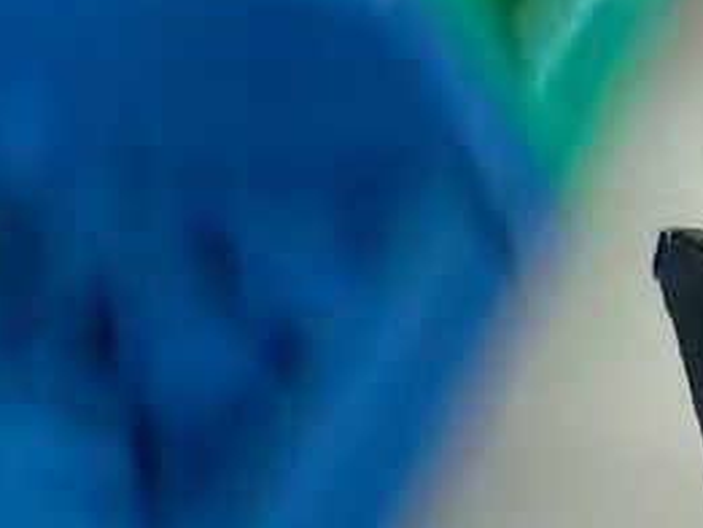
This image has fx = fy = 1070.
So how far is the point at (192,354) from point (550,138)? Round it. Around 8 cm
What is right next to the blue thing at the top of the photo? A green thing
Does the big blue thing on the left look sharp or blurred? It looks blurred.
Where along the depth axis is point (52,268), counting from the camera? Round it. Around 21 cm
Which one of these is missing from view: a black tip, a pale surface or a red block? Block
